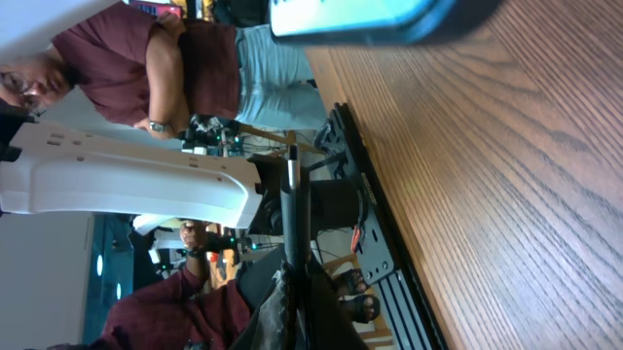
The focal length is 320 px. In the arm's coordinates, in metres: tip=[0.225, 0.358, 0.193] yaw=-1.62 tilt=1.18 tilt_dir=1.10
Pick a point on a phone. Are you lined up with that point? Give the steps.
Phone: at (310, 22)
Where the gripper would land if lowered vertically: right of the image
Offset right in the image ≈ 0.028 m, after correcting for the viewing angle (in raw pixels, the point is left of the landing spot)
Offset up in the image ≈ 0.065 m
Image right, in the arm's axes = (cos(yaw), sin(yaw)) = (cos(-1.62), sin(-1.62)) = (-0.049, -0.999)
Image up, in the arm's axes = (-sin(yaw), cos(yaw)) = (0.999, -0.049)
Move = offset right × image right + offset up × image up = 0.028 × (-0.049, -0.999) + 0.065 × (0.999, -0.049) = (0.064, -0.031) m
Goal = tip + move = (0.225, 0.358) + (0.064, -0.031) = (0.289, 0.327) m
Distance to move = √(0.064² + (-0.031)²) = 0.071 m
Lined up (within 0.02 m)? 0.071 ≥ 0.02, so no
